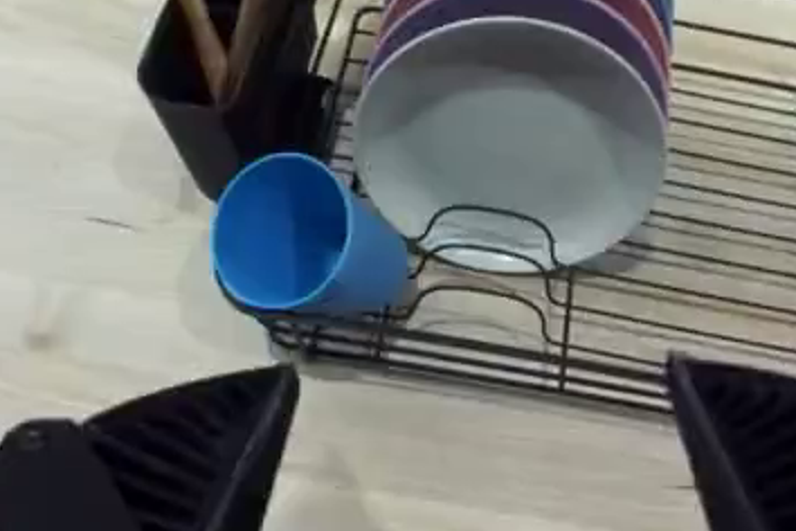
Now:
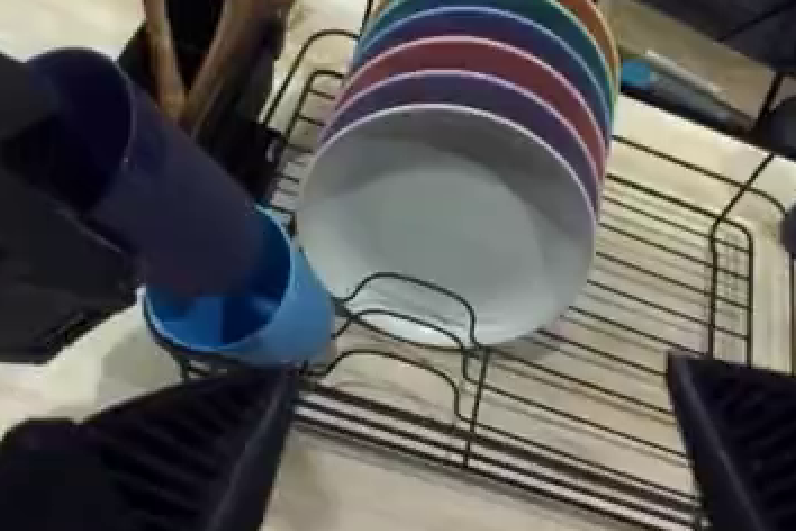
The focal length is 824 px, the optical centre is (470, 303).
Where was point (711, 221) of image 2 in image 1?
out of view
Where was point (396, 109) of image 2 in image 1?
[436, 31]
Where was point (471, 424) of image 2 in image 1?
[562, 347]
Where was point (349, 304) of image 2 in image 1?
[423, 242]
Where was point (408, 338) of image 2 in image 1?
[487, 268]
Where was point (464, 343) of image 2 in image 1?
[545, 265]
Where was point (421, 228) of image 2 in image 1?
[483, 154]
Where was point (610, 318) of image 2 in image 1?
[699, 218]
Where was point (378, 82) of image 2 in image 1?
[416, 5]
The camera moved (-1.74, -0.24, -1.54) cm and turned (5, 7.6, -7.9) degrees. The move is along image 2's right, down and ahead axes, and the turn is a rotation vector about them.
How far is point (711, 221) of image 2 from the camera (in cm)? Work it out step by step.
In image 1: out of view, so can't triangulate
Depth by eye ≈ 66.7 cm
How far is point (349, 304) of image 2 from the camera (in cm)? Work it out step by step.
In image 1: (423, 242)
Lens distortion: small
Without the rotation = (423, 242) rotated by (-5, -7.6, 7.9) degrees = (316, 300)
Shift in x = 316 - 349 = -33 px
Pixels from centre = 316 - 470 = -154 px
Depth = (focal length * move right - pixels from centre * move ahead) / shift = (824 * (-1.74) - (-154) * (-1.54)) / (-33) = (-1433.76 - 237.16) / (-33) = -1670.92 / (-33) = 50.6 cm
